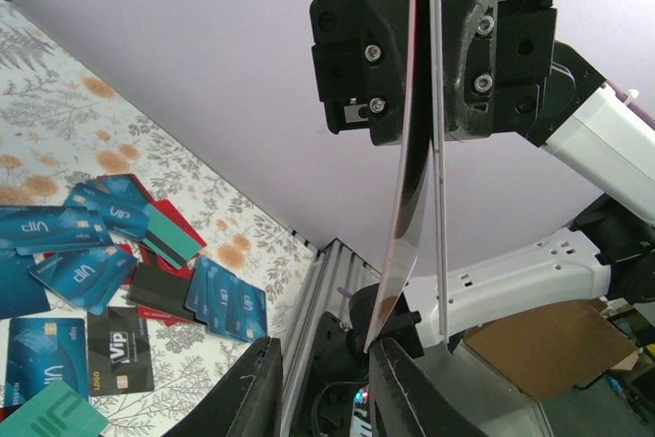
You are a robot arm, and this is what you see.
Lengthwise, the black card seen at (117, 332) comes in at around 8.1 centimeters.
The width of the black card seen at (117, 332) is 5.1 centimeters.
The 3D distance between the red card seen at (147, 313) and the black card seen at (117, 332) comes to 3.7 centimeters.
